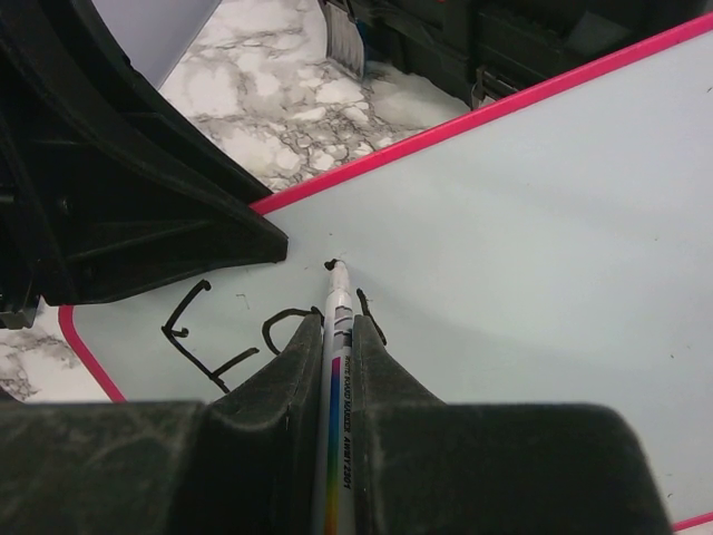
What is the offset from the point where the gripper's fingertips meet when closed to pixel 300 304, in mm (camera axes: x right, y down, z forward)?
(-20, -4, 42)

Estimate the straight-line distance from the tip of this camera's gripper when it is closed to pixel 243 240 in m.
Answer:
0.053

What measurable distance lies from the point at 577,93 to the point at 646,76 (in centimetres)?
2.6

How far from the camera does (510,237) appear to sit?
185mm

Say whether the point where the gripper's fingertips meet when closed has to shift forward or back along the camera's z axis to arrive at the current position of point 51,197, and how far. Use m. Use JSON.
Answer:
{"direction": "back", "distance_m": 0.026}

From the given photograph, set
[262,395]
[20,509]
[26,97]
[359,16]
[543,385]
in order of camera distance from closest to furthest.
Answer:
[20,509], [262,395], [26,97], [543,385], [359,16]

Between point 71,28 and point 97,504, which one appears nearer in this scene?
point 97,504

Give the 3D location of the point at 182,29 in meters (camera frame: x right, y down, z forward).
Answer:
(-0.268, -0.363, 0.654)

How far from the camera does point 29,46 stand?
96 millimetres

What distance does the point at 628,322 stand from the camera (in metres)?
0.205

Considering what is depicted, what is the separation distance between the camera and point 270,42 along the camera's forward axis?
1.882 feet

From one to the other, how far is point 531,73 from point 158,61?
556mm

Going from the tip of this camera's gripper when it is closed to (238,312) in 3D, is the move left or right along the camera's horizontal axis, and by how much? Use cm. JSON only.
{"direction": "left", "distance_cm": 4.6}

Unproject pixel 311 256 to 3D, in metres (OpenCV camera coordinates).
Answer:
(-0.020, -0.005, 0.183)

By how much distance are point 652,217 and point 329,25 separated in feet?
1.395

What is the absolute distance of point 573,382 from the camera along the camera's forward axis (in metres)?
0.217

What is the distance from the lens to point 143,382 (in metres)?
0.200

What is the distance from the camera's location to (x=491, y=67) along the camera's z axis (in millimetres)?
334

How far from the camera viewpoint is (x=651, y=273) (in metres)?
0.195

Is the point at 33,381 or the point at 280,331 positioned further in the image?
the point at 33,381

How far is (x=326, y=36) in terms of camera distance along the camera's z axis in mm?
506

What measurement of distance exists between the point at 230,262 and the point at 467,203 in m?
0.098

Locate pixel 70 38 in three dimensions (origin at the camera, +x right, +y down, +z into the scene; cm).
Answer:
(-8.0, -6.4, 11.9)

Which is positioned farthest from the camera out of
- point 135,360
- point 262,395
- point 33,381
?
point 33,381

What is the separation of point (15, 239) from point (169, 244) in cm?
4.7

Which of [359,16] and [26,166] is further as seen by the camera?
[359,16]

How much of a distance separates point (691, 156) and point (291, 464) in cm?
19.3
